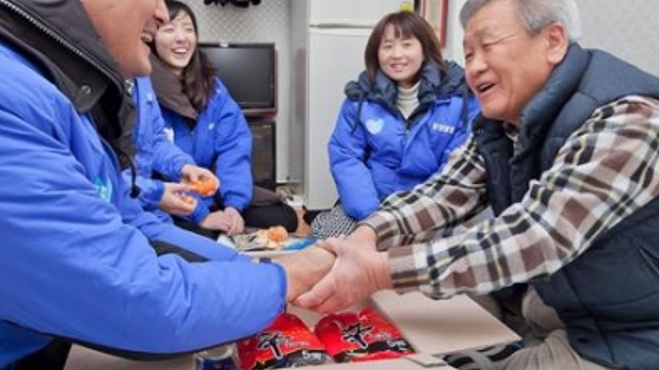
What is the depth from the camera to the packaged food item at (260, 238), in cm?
198.6
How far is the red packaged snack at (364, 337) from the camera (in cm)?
101.7
